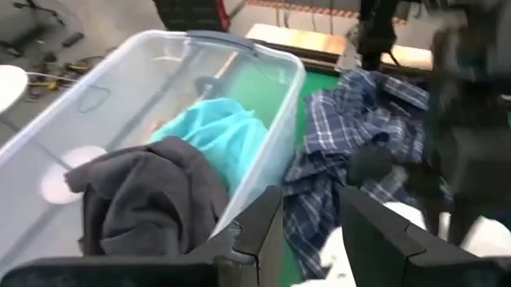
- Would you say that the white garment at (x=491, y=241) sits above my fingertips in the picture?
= no
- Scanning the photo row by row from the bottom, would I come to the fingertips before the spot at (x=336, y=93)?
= yes
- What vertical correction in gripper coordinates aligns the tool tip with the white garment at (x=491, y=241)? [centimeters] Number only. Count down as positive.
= +19.4
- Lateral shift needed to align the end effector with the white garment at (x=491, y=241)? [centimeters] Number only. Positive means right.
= +26.5
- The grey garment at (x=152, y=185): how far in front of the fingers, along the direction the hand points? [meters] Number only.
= 0.221
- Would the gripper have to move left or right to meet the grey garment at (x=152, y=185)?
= left
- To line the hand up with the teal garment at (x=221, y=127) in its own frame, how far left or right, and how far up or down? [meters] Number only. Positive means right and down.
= [-0.118, +0.077]
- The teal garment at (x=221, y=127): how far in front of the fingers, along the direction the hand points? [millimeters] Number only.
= 361
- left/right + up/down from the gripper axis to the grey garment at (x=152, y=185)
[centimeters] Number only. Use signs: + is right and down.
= [-17.7, +11.1]
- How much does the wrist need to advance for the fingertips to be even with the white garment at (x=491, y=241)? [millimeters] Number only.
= 220
